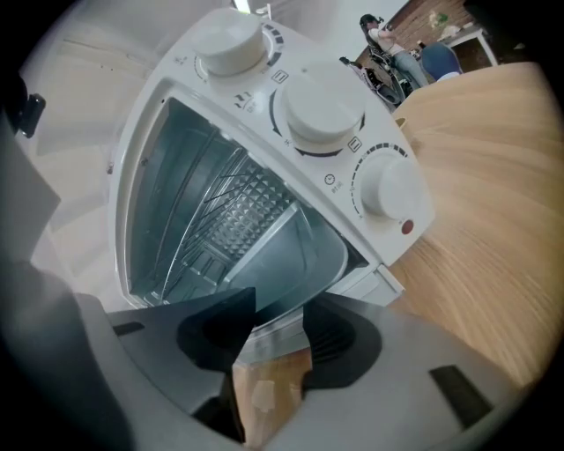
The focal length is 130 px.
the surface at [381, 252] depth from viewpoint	90 mm
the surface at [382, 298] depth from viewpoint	79 mm
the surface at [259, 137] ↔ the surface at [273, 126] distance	10 mm
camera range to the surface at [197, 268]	307 mm
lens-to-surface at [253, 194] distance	322 mm
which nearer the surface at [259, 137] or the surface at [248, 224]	The surface at [259, 137]
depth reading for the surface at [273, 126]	60 mm
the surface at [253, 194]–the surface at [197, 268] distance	242 mm
